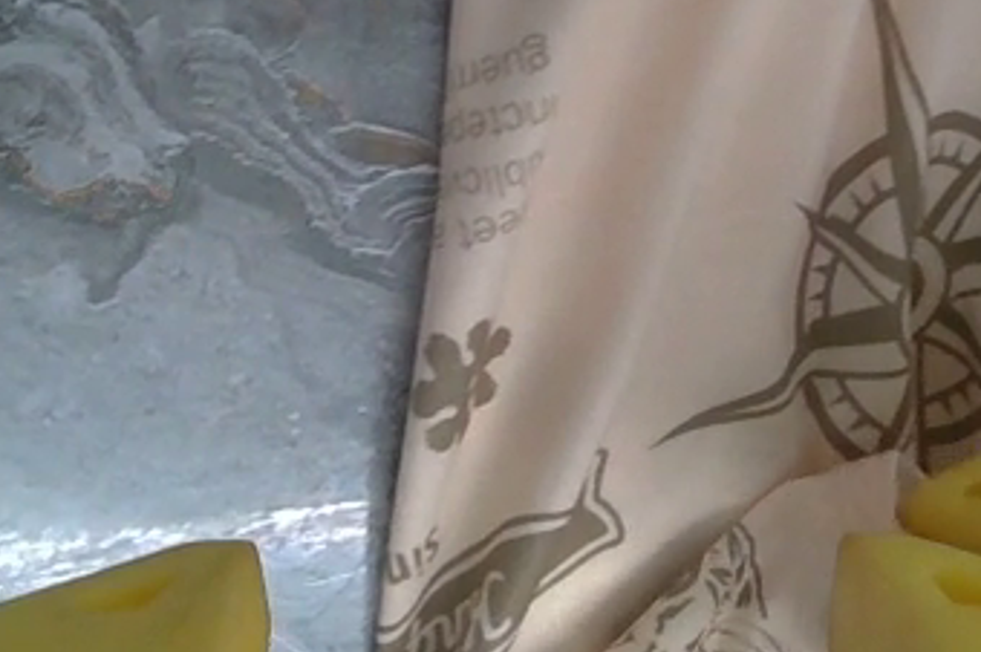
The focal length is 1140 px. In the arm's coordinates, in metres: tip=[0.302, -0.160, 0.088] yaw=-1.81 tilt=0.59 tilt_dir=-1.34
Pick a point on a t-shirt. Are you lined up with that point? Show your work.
T-shirt: pixel (861, 59)
Spot straight below the gripper: (270, 342)
Offset right in the picture: about 0.108 m
Offset up in the picture: about 0.034 m
Picture right, in the arm's axes = (cos(yaw), sin(yaw)) = (cos(-1.81), sin(-1.81)) = (-0.237, -0.972)
Picture up, in the arm's axes = (-sin(yaw), cos(yaw)) = (0.972, -0.237)
Move = offset right * picture right + offset up * picture up = 0.108 * (-0.237, -0.972) + 0.034 * (0.972, -0.237) = (0.007, -0.113) m
Goal = tip + move = (0.302, -0.160) + (0.007, -0.113) = (0.309, -0.273) m
Length of the move = sqrt(0.007^2 + (-0.113)^2) = 0.113 m
Lined up (within 0.02 m)? 0.113 >= 0.02, so no
